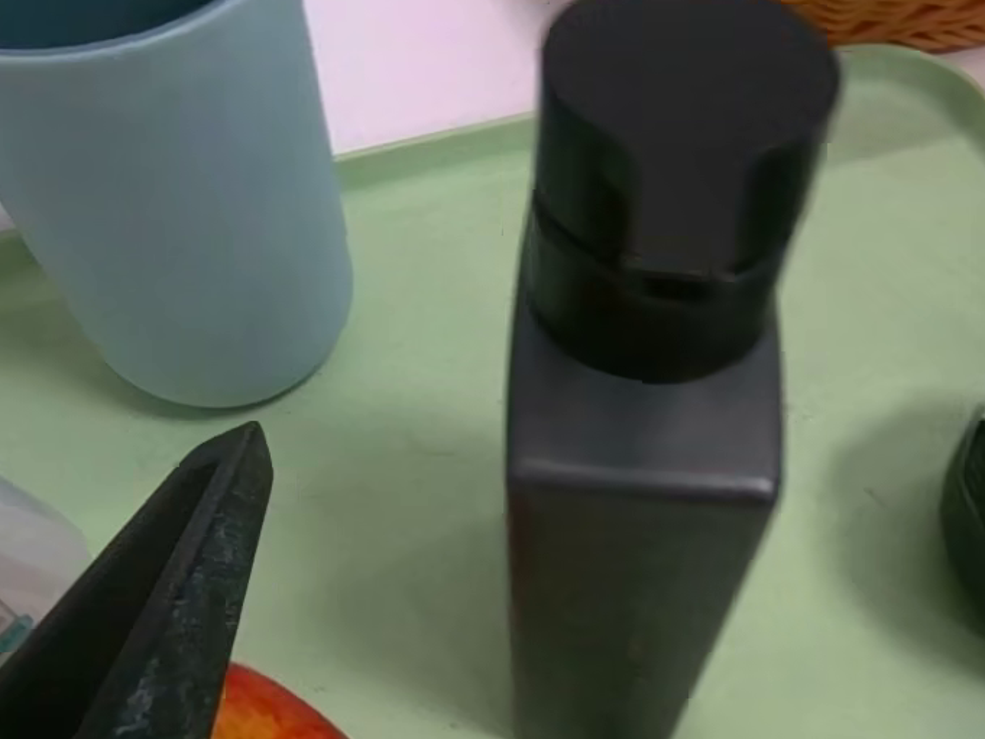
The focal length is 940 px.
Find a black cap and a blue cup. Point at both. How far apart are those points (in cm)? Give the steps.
Black cap: at (687, 68), depth ≈ 10.2 cm
Blue cup: at (116, 68), depth ≈ 14.9 cm
Gap across the image ≈ 8.7 cm
Depth gap = 14.9 - 10.2 = 4.7 cm
Total distance = √(gap across the image² + depth gap²) = √(8.7² + 4.7²) = 9.9 cm
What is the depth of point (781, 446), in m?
0.117
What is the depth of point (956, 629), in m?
0.212
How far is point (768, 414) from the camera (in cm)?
11.9
